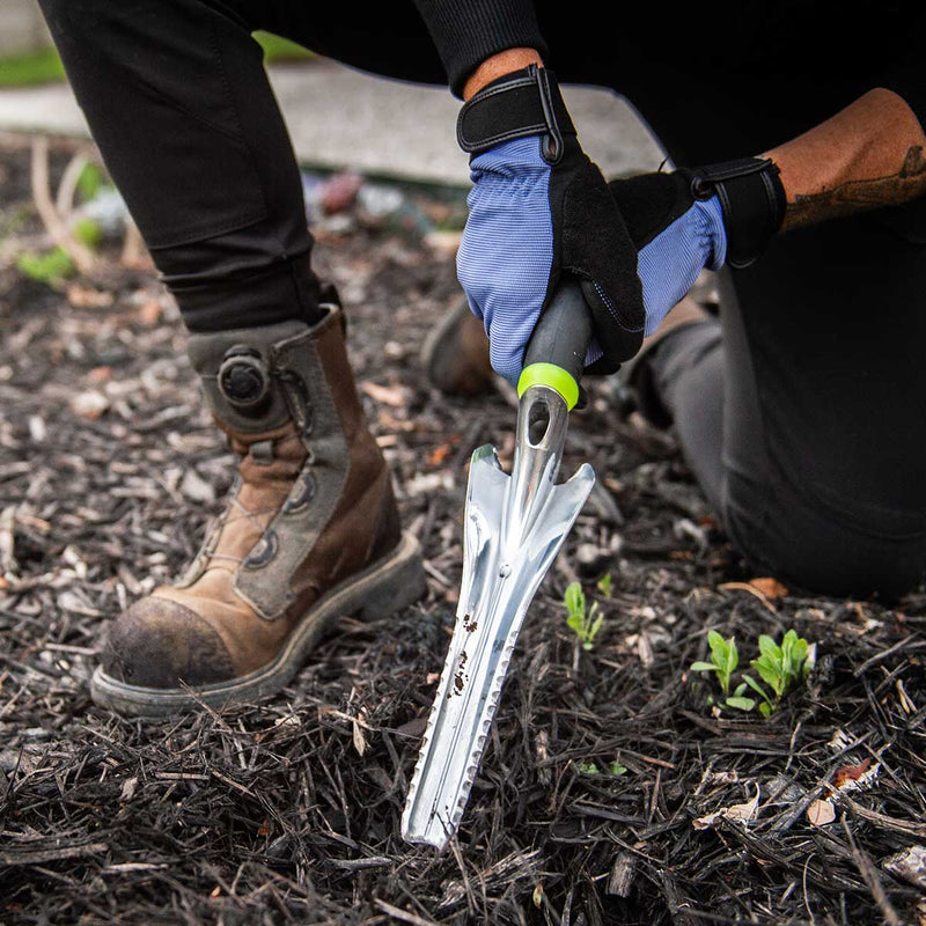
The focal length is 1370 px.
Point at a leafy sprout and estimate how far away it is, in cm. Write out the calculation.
Pixel: (766, 667)
Endpoints: (691, 670), (810, 666)
Apparent span = √((810 − 691)² + (670 − 666)²) = 119 px
Actual span ≈ 6.8 cm
Depth = focal length × actual span / apparent span = 1370 × 6.8 / 119 = 78.3 cm
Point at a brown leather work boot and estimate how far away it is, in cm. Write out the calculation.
Pixel: (269, 530)
Endpoints: (189, 707), (338, 308)
Apparent span = √((338 − 189)² + (707 − 308)²) = 426 px
Actual span ≈ 26.0 cm
Depth = focal length × actual span / apparent span = 1370 × 26.0 / 426 = 83.6 cm
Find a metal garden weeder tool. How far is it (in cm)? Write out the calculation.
Pixel: (504, 567)
Endpoints: (425, 840), (578, 285)
Apparent span = √((578 − 425)² + (840 − 285)²) = 576 px
Actual span ≈ 30.4 cm
Depth = focal length × actual span / apparent span = 1370 × 30.4 / 576 = 72.3 cm
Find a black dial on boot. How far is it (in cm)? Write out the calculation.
Pixel: (243, 377)
Endpoints: (237, 347), (249, 408)
Apparent span = √((249 − 237)² + (408 − 347)²) = 62 px
Actual span ≈ 3.6 cm
Depth = focal length × actual span / apparent span = 1370 × 3.6 / 62 = 79.5 cm
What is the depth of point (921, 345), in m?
0.89
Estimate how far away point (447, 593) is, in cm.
92.0
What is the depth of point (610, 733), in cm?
78.6
